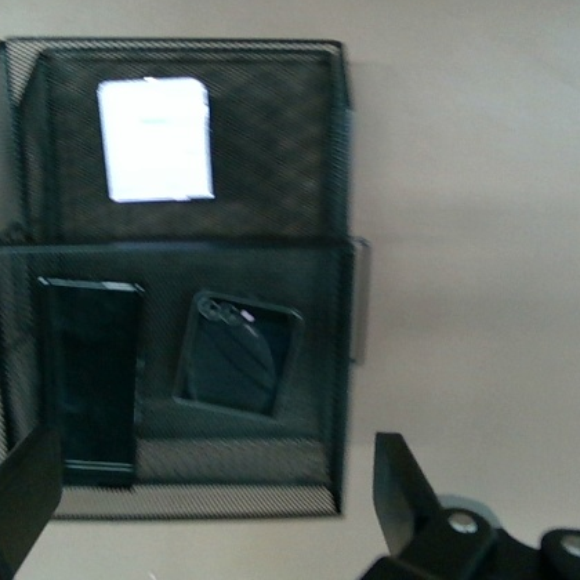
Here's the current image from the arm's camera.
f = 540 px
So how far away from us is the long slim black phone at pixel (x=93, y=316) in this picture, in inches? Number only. 18.6
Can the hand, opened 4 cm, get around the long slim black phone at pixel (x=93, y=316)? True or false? False
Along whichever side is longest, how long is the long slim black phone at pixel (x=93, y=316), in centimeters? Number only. 16.3
